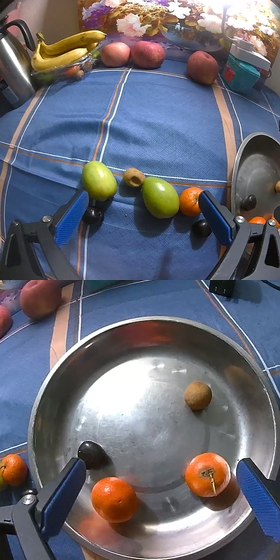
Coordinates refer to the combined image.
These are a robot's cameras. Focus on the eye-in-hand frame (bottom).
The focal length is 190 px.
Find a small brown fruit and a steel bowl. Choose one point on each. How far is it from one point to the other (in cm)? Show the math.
Small brown fruit: pixel (198, 395), depth ≈ 16.0 cm
Steel bowl: pixel (259, 386), depth ≈ 15.1 cm
Offset across the image ≈ 5.7 cm
Depth offset = 16.0 − 15.1 = 0.9 cm
Total distance = √(offset across the image² + depth offset²) = √(5.7² + 0.9²) = 5.8 cm
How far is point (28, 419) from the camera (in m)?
0.19
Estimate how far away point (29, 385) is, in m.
0.20
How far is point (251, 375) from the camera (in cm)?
15.7
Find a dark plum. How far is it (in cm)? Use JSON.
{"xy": [92, 451], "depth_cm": 15.3}
